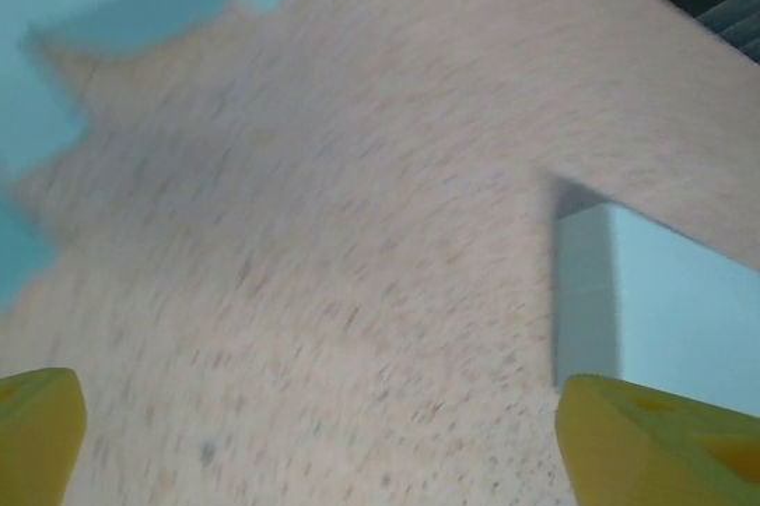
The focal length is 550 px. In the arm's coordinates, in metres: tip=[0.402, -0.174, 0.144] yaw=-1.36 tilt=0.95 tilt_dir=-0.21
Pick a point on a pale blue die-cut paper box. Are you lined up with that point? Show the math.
Pale blue die-cut paper box: at (655, 312)
Where the gripper would land, going straight down: (143, 402)
Error right in the image ≈ 0.253 m
Error up in the image ≈ 0.048 m
Image right, in the arm's axes = (cos(yaw), sin(yaw)) = (cos(-1.36), sin(-1.36)) = (0.209, -0.978)
Image up, in the arm's axes = (-sin(yaw), cos(yaw)) = (0.978, 0.209)
Move = error right × image right + error up × image up = 0.253 × (0.209, -0.978) + 0.048 × (0.978, 0.209) = (0.100, -0.237) m
New position = tip + move = (0.402, -0.174) + (0.100, -0.237) = (0.502, -0.411) m
Distance to move = √(0.100² + (-0.237)²) = 0.257 m
Lined up (within 0.02 m)? 0.257 ≥ 0.02, so no
